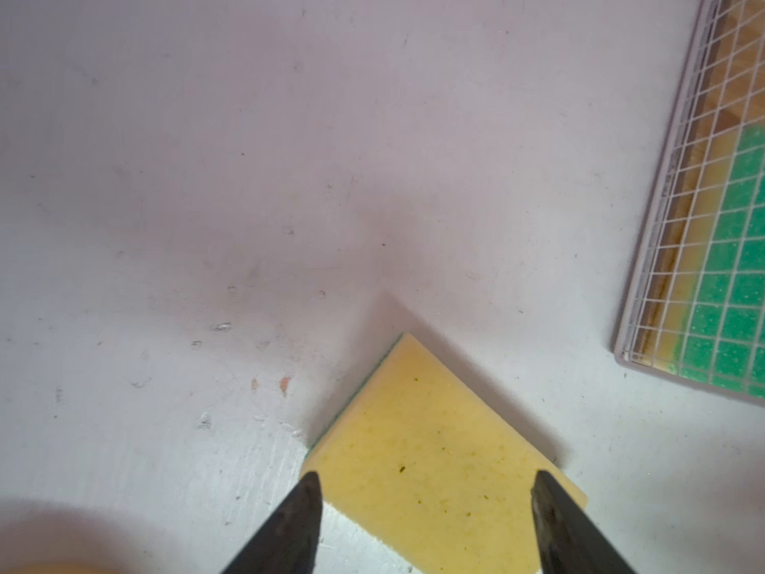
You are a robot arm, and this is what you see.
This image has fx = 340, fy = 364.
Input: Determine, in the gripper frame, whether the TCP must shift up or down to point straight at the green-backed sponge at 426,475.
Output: Down.
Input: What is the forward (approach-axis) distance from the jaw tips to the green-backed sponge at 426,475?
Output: Approximately 0.03 m.
